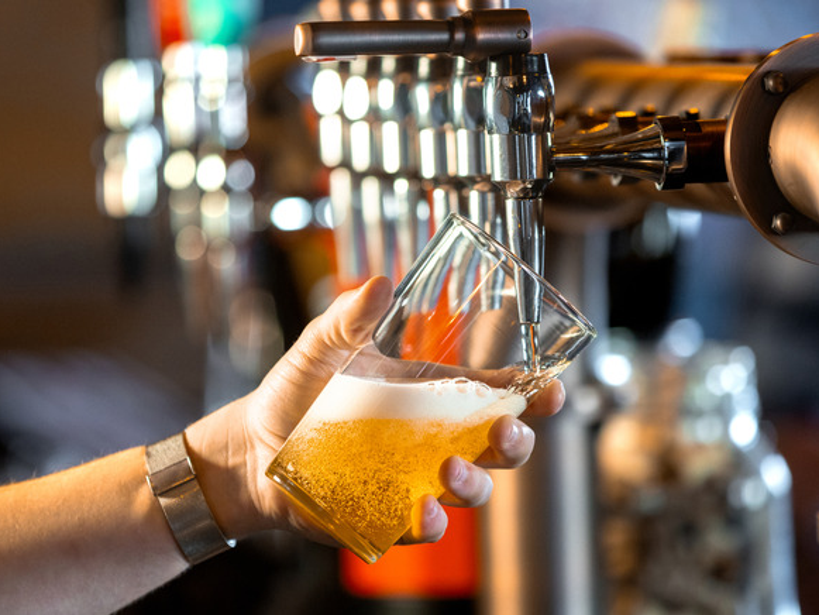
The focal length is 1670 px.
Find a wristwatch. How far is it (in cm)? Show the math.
Location: (183, 500)
Edges: (158, 442), (209, 557)
Span in pixels = √((209 - 158)² + (557 - 442)²) = 126 px
True span ≈ 6.5 cm
Distance from the camera = focal length × true span / span in pixels = 1670 × 6.5 / 126 = 86.2 cm
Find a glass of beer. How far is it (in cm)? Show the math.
Location: (427, 387)
Edges: (312, 519), (529, 268)
Span in pixels = √((529 - 312)² + (519 - 268)²) = 332 px
True span ≈ 13.7 cm
Distance from the camera = focal length × true span / span in pixels = 1670 × 13.7 / 332 = 68.9 cm
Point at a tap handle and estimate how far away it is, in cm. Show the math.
Location: (417, 37)
Edges: (293, 43), (530, 31)
Span in pixels = √((530 - 293)² + (43 - 31)²) = 237 px
True span ≈ 8.9 cm
Distance from the camera = focal length × true span / span in pixels = 1670 × 8.9 / 237 = 62.7 cm
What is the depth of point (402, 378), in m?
0.689
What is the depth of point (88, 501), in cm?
88.4
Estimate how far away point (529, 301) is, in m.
0.667
